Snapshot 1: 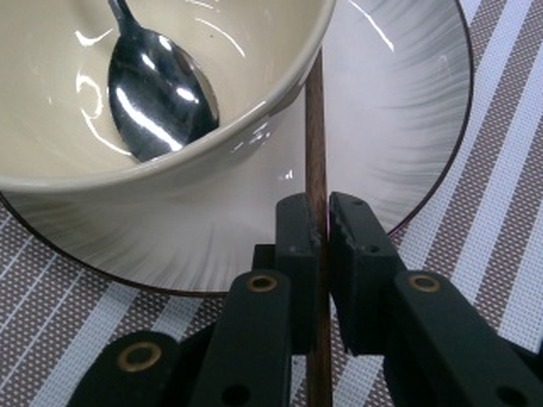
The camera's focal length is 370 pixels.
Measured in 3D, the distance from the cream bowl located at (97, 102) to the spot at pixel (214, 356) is 12.6cm.
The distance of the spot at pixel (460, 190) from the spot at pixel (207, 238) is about 10.4cm.
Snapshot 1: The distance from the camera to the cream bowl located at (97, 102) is 14.6cm.
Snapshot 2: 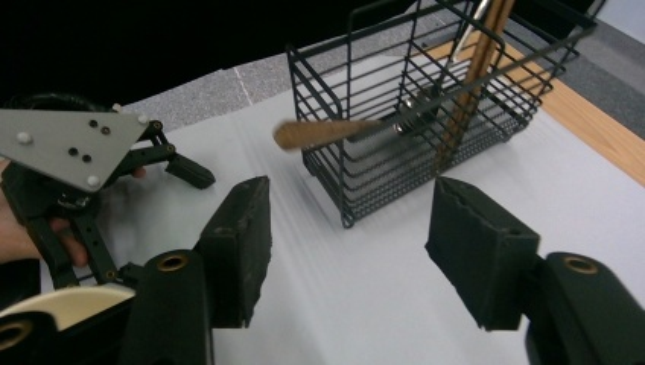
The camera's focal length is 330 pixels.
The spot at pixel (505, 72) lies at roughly 20.5cm from the camera.
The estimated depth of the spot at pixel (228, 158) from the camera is 33.3cm.
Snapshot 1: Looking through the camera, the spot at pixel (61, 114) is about 14.0cm away.
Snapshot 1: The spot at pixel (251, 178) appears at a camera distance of 14.4cm.
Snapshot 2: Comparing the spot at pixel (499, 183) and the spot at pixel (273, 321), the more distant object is the spot at pixel (499, 183).
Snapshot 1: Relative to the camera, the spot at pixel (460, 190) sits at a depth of 15.0cm.
